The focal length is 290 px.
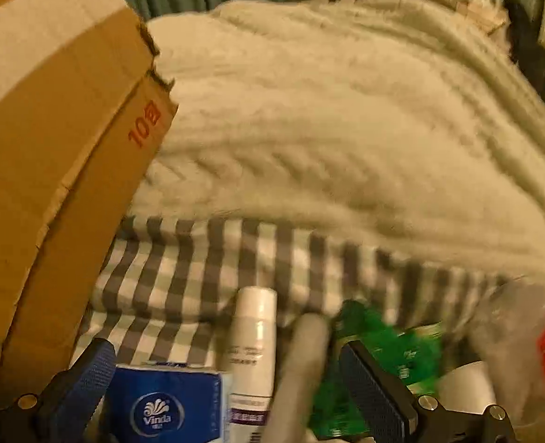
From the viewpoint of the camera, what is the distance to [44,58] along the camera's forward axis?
65 millimetres

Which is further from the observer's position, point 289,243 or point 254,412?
point 289,243

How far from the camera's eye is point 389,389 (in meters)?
0.071

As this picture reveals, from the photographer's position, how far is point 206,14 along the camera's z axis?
16.89 inches

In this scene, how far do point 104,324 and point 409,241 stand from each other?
176 mm

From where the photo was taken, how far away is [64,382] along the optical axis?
5.8 cm

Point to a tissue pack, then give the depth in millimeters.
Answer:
(167, 428), 84 millimeters

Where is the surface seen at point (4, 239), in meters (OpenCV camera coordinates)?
(-0.081, 0.002, 0.060)

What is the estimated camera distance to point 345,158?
16.1 centimetres

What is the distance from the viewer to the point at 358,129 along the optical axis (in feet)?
0.567

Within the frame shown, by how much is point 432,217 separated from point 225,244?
0.120 m

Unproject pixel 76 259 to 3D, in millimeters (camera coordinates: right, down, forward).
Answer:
(-83, 14, 101)

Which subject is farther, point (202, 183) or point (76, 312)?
point (202, 183)

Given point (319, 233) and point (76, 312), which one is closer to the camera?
point (76, 312)

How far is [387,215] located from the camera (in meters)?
0.151

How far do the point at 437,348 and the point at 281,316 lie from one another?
86 mm

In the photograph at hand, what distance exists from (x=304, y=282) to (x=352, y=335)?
0.036 m

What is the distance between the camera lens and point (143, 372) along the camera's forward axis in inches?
3.78
